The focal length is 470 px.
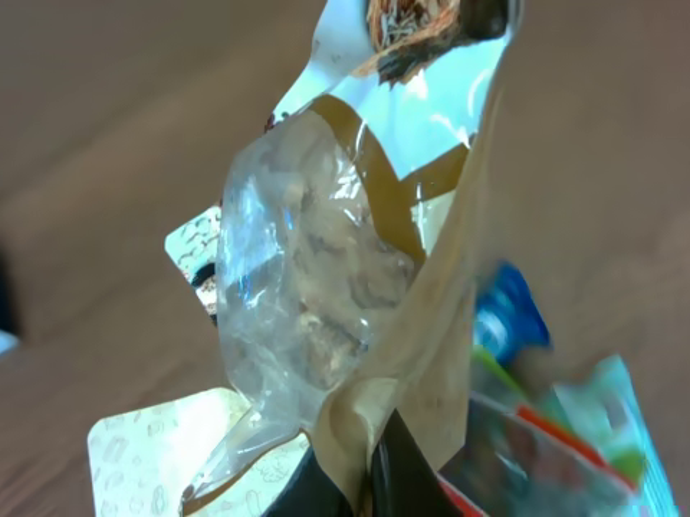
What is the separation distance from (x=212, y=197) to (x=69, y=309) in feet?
0.534

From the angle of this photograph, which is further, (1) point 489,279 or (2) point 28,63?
(2) point 28,63

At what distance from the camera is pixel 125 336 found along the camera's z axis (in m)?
0.405

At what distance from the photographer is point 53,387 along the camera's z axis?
409 millimetres

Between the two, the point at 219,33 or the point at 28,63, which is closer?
the point at 219,33

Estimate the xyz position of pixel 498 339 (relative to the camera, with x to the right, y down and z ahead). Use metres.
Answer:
(0.097, 0.052, 0.292)

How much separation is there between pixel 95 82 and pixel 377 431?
1.684ft

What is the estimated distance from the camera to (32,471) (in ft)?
1.294

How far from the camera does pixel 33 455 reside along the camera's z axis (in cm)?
39.7

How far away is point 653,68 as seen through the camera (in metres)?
0.345

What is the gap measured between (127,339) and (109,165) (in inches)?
6.69

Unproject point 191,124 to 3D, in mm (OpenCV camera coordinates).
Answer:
(-143, -126, 441)

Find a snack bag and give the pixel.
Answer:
(338, 273)

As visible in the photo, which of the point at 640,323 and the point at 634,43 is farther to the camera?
the point at 634,43

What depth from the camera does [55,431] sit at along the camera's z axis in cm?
39.8

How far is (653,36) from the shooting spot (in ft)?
1.152

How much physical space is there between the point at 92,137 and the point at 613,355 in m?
0.494

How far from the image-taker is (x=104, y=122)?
1.529 ft
